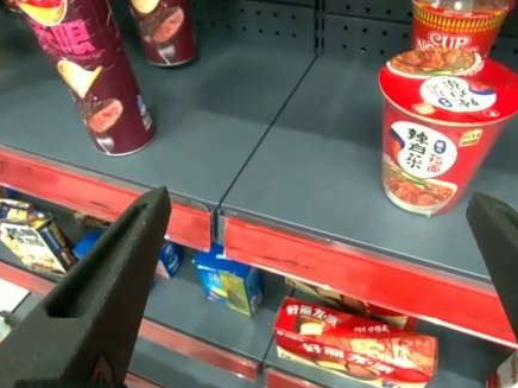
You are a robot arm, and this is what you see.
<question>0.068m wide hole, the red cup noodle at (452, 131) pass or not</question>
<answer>No.</answer>
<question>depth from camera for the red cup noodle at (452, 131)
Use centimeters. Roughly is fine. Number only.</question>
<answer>26</answer>
